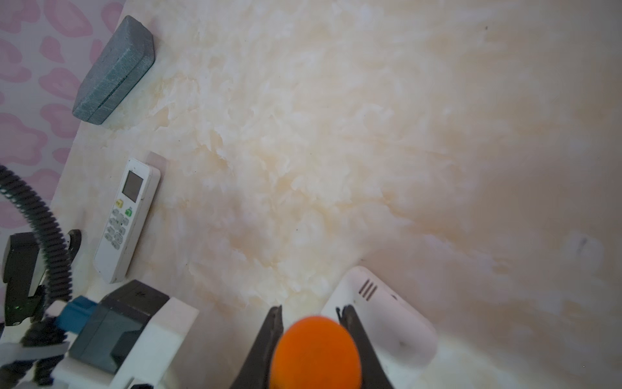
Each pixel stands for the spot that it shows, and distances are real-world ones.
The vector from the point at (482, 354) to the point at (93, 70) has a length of 530 millimeters.
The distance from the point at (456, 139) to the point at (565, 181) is 50 millimeters.
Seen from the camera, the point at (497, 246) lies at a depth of 111 millimeters.
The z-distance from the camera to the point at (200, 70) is 257 millimeters.
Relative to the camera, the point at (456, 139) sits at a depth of 128 millimeters.
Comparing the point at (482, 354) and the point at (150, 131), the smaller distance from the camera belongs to the point at (482, 354).
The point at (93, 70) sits 328 millimeters from the camera.
